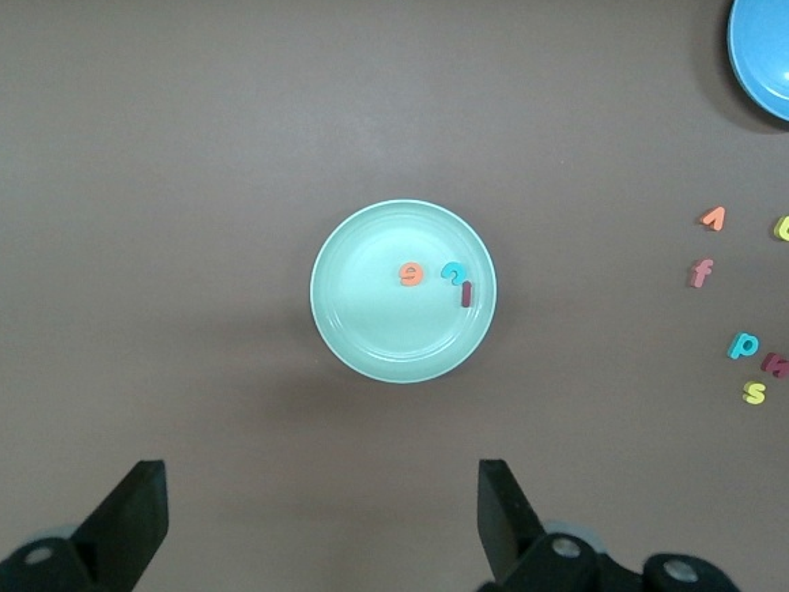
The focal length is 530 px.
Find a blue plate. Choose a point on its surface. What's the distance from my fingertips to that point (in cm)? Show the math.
Where the fingertips would meet: at (324, 470), depth ≈ 16.4 cm
Blue plate: at (400, 332), depth ≈ 58.3 cm
Ahead = object depth − fingertip depth = 58.3 − 16.4 = 41.9 cm
Right of the fingertips ≈ 5.7 cm
Down from the fingertips ≈ 0.5 cm
Distance = √(ahead² + right² + down²) = √(41.9² + 5.7² + 0.5²) = 42.3 cm
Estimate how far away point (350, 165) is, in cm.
56.8
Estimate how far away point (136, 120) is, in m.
0.56
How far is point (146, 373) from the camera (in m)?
0.59
